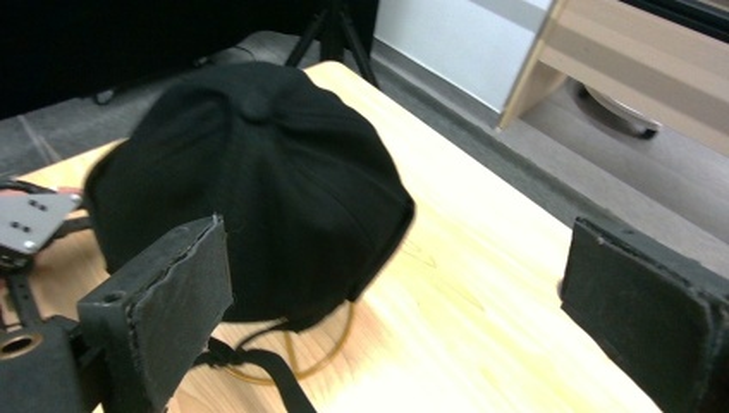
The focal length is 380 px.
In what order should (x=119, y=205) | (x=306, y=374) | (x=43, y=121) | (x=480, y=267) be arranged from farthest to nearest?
(x=43, y=121) → (x=480, y=267) → (x=306, y=374) → (x=119, y=205)

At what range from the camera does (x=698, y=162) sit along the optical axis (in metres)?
1.603

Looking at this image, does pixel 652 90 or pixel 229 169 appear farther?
pixel 652 90

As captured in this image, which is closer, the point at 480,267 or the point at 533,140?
the point at 480,267

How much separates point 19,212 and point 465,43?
1.545 metres

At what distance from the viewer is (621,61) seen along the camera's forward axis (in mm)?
1169

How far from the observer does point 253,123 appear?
0.181m

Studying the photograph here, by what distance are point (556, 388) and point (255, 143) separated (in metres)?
0.373

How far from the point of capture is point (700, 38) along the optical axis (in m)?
1.013

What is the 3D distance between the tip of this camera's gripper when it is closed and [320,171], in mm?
100

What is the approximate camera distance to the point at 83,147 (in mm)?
1298

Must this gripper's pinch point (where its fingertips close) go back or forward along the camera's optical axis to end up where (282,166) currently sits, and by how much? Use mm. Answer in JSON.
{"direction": "forward", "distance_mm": 73}

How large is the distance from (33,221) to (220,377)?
0.199 metres

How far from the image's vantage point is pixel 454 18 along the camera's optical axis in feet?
4.864

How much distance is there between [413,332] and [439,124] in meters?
1.341

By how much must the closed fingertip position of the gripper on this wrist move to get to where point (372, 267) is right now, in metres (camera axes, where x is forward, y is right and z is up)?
(0.127, -0.003, -0.033)

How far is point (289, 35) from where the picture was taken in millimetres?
1771

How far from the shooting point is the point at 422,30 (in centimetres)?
162.3

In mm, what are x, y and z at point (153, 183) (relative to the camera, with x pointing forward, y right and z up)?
(193, -109, 12)

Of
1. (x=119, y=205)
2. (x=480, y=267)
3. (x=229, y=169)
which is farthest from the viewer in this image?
(x=480, y=267)

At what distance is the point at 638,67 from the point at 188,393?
4.676 ft

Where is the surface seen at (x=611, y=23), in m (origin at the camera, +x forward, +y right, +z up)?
(1.137, 0.758, 0.561)

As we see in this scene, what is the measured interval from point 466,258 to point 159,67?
4.881 feet

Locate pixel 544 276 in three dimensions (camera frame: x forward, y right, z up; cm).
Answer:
(45.1, 21.8, -8.5)

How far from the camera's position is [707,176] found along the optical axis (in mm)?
1548

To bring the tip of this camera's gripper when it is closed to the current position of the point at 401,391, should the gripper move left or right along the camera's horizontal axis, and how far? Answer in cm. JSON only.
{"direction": "right", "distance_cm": 2.7}
